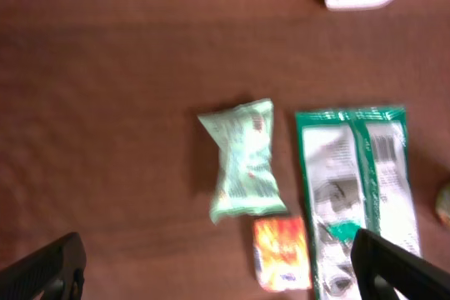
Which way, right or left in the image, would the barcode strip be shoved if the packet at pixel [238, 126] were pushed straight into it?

right

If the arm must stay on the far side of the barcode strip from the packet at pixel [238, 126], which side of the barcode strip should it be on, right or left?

right

